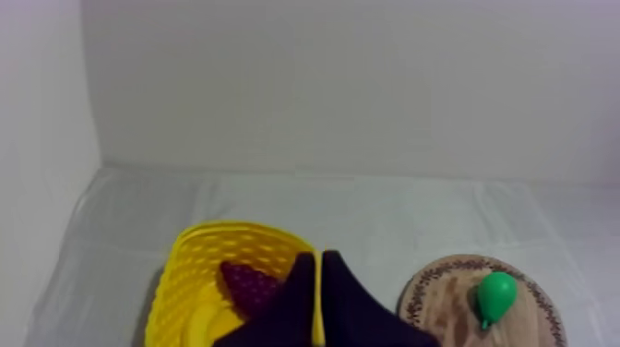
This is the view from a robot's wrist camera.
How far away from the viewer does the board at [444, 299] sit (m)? 0.545 m
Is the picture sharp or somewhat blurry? The picture is somewhat blurry, with soft edges and little fine detail.
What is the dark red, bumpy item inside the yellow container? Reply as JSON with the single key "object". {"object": "grapes"}
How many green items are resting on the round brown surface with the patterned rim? Just one
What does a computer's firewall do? A firewall monitors network traffic and blocks connections that its rules do not allow.
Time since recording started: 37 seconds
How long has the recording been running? The recording has been running for 37 seconds.
